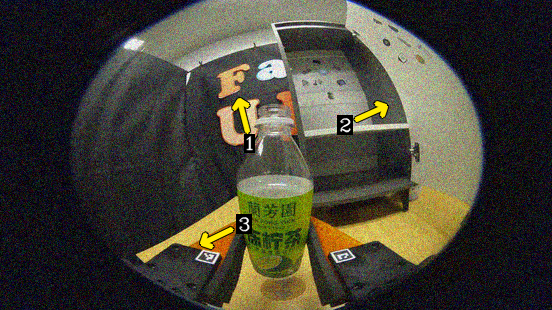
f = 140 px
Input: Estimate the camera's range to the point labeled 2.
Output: about 14.9 inches
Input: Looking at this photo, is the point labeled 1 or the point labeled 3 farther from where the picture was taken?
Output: the point labeled 1
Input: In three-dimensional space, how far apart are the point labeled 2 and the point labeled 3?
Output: about 25.6 inches
